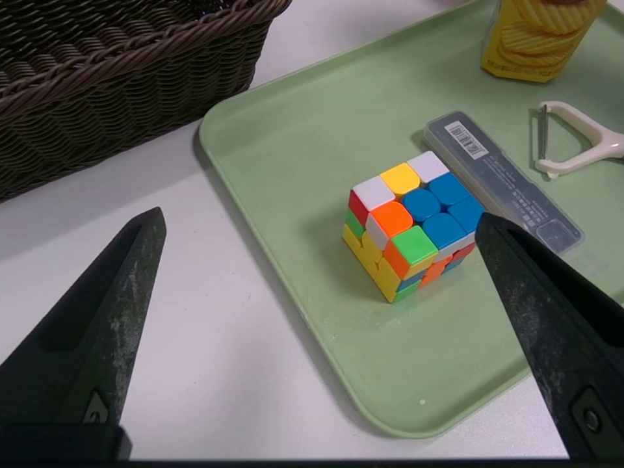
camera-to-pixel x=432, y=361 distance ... 24.2 centimetres
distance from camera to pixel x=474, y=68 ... 35.9 centimetres
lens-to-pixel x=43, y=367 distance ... 6.6 centimetres
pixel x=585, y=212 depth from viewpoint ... 29.3 centimetres
